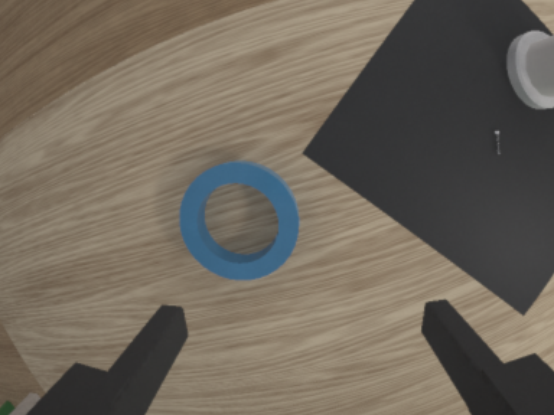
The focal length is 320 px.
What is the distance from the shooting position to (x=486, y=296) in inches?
12.26

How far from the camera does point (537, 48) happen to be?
209 mm

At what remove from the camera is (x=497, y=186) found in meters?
0.28

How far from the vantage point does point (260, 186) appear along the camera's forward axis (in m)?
0.28

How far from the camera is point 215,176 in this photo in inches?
10.90

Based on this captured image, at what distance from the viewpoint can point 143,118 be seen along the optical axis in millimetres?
294

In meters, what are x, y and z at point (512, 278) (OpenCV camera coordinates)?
(0.284, 0.096, 0.304)

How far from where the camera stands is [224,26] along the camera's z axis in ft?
0.88

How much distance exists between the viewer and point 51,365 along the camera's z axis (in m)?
0.40

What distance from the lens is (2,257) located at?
0.36 m

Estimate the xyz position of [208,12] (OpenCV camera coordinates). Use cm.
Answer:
(-22.1, -58.1, 81.0)

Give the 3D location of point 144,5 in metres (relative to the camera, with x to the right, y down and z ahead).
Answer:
(-0.447, -0.638, 0.814)
